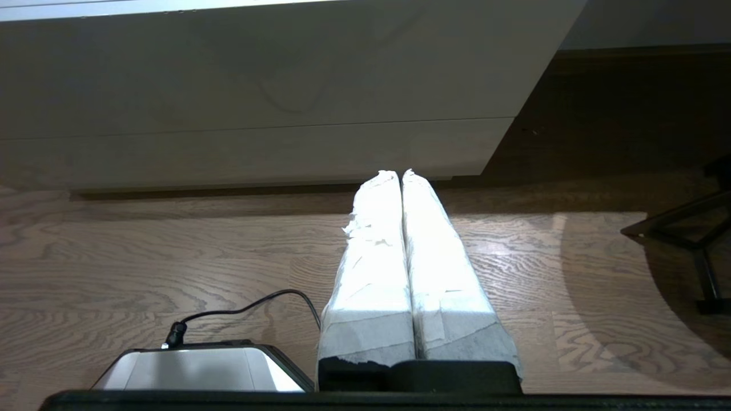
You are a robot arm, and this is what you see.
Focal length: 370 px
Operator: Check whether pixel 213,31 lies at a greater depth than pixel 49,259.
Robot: No.
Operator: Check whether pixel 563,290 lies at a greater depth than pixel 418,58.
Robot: Yes.
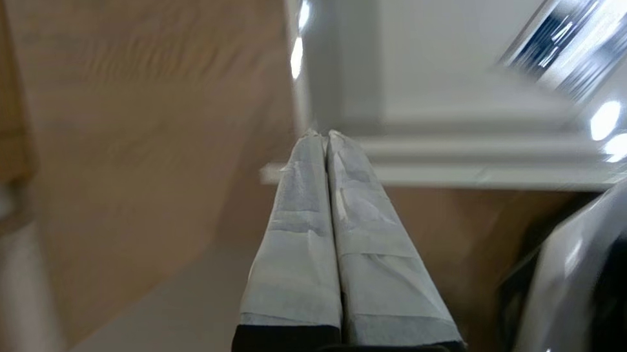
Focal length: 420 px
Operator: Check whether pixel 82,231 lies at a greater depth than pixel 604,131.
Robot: Yes.
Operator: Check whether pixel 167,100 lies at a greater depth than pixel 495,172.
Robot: Yes.
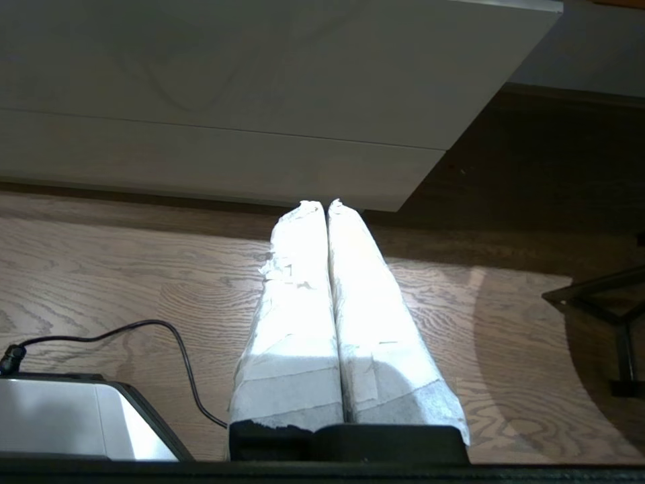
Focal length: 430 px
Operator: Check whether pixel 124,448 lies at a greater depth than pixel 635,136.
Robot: No.
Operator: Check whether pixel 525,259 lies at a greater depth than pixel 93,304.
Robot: Yes.
